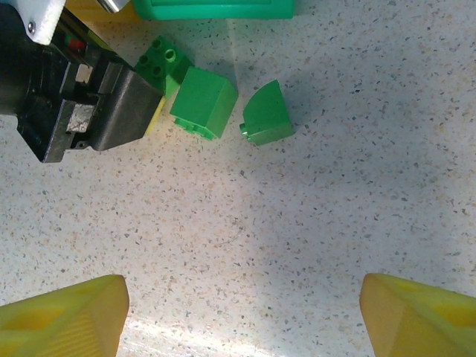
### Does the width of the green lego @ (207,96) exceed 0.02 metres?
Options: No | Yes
Yes

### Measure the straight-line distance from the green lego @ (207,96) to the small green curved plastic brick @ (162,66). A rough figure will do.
0.05 metres

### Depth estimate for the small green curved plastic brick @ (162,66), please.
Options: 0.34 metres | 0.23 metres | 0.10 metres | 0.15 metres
0.23 metres

